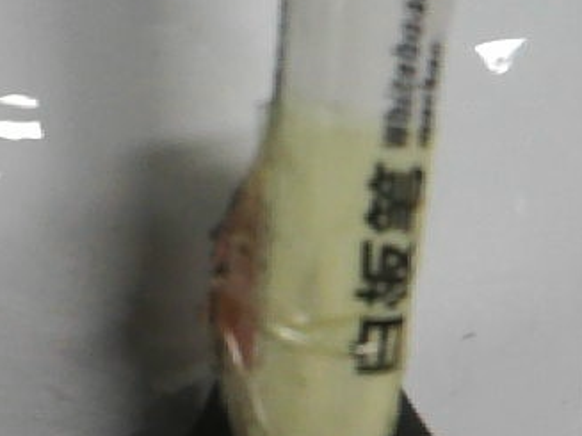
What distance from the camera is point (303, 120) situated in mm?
70

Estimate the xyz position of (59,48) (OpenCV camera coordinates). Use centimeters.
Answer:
(-2.6, -1.9, 10.1)

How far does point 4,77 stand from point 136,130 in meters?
0.02

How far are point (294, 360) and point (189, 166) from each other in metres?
0.05

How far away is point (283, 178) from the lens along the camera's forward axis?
72mm

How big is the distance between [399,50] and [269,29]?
5.0 centimetres

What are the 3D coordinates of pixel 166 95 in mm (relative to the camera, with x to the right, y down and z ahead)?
(-16, -15, 110)

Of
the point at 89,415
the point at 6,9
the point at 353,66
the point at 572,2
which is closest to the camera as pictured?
the point at 353,66

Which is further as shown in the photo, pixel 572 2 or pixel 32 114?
pixel 572 2

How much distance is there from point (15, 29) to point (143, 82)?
0.02m

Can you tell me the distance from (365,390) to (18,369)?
0.171 feet

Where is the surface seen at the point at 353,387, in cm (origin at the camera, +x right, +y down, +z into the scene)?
(0.5, 1.5, 7.7)

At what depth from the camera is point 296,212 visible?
7.2 centimetres

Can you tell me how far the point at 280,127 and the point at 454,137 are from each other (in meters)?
0.07

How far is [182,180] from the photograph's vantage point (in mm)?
116

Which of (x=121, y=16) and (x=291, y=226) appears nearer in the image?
(x=291, y=226)

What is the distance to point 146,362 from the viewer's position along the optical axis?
0.400 feet

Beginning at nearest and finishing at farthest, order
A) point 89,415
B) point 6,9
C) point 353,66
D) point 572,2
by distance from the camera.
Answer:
point 353,66 < point 6,9 < point 89,415 < point 572,2

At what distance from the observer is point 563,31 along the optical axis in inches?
5.83

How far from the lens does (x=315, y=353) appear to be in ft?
0.25

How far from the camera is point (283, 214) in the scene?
73mm

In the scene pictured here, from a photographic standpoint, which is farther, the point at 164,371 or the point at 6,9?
the point at 164,371

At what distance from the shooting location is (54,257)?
0.356 feet
